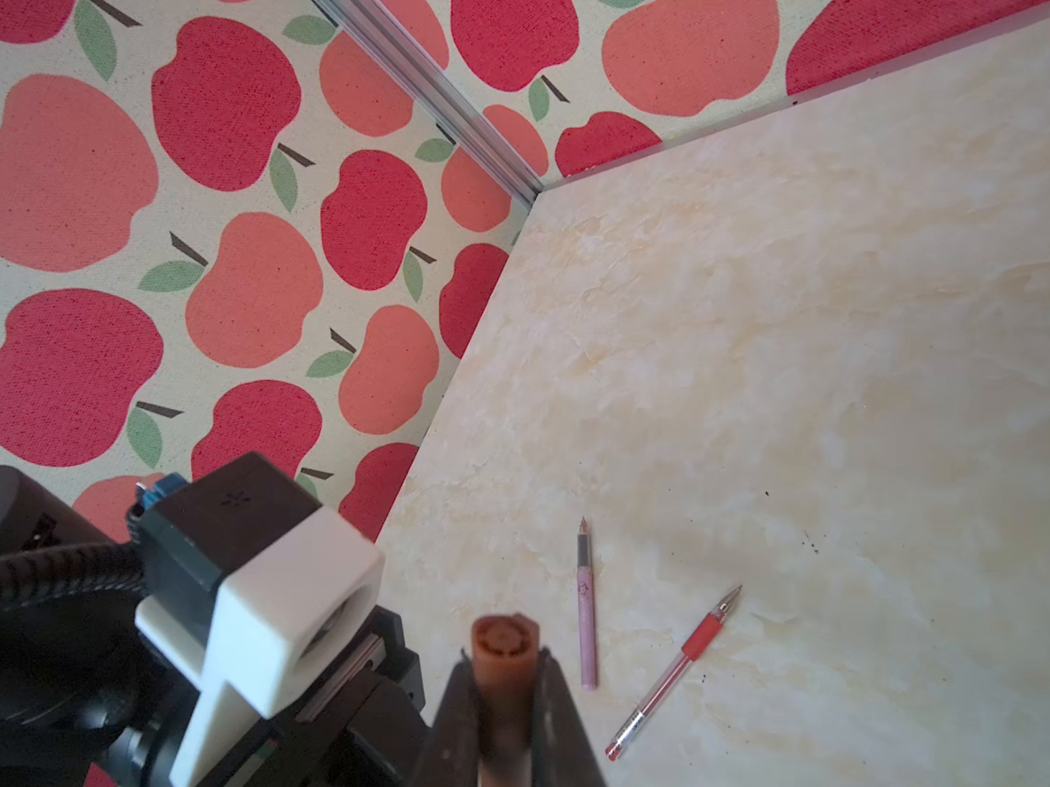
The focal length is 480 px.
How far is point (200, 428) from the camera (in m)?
0.600
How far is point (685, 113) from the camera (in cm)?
55.4
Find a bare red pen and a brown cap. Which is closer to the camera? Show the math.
Bare red pen: pixel (714, 620), depth: about 30.7 cm
Brown cap: pixel (503, 635), depth: about 8.4 cm
Compare the depths: 8.4 < 30.7
Closer: brown cap
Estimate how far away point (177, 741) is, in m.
0.158
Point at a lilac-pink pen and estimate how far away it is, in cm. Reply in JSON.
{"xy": [584, 540], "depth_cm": 40.9}
